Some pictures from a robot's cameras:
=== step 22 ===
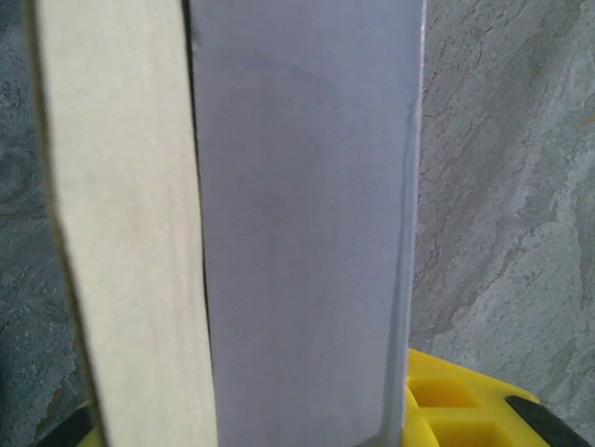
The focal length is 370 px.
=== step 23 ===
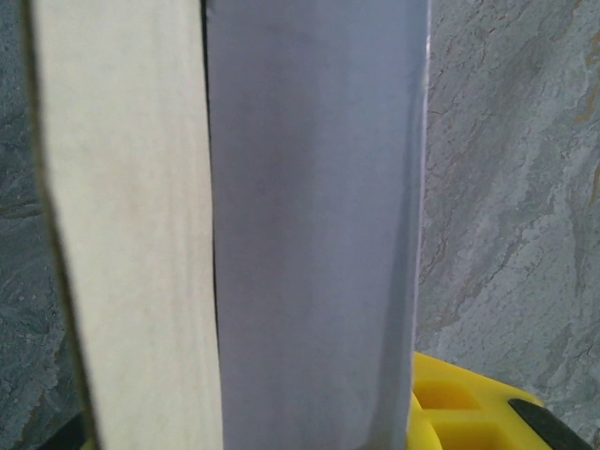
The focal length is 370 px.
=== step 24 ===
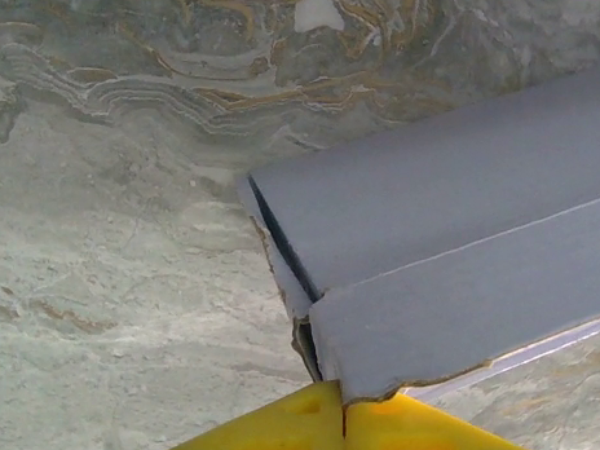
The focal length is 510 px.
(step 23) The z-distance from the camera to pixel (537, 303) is 7.3 inches.
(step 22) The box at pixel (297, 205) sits 1.9 inches from the camera.
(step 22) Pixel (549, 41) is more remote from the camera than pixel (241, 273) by 4.4 inches.
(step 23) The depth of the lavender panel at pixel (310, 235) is 2.0 inches.
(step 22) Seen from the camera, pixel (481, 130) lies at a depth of 6.7 inches.
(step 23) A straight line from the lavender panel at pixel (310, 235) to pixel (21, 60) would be 8.3 inches long.
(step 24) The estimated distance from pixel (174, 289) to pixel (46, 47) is 4.4 inches.
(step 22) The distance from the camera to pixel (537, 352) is 7.0 inches.
